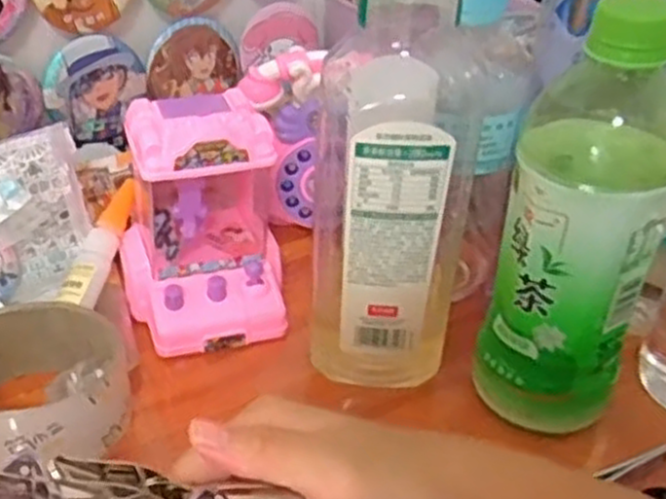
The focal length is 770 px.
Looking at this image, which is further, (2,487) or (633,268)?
(633,268)

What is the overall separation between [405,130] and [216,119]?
0.379 ft

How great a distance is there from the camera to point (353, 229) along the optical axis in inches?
14.90

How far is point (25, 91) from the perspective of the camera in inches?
19.35

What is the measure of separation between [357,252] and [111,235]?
17.3 cm

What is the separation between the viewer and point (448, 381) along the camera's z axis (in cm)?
46.3

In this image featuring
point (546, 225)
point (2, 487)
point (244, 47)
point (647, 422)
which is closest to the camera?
point (2, 487)

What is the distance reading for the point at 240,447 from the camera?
0.27 m

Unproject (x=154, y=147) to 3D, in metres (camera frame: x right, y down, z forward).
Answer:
(-0.095, -0.055, 0.402)

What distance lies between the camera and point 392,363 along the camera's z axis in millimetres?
441

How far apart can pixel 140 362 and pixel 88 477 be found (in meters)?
0.19

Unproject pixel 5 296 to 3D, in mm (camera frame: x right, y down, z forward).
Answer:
(-198, 29, 446)

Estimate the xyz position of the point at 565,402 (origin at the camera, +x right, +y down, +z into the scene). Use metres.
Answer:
(0.109, 0.073, 0.401)

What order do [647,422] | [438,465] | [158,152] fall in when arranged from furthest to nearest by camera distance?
1. [647,422]
2. [158,152]
3. [438,465]

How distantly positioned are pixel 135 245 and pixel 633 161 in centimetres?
27.6

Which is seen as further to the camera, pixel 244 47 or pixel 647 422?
pixel 244 47

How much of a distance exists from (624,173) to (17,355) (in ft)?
1.05

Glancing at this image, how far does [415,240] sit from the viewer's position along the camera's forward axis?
1.248ft

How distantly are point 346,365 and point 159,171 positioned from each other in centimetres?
15.0

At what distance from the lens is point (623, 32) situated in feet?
1.02

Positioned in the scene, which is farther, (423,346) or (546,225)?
(423,346)

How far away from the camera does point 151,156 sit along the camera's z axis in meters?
0.40

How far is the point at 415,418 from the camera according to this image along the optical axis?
0.47 m
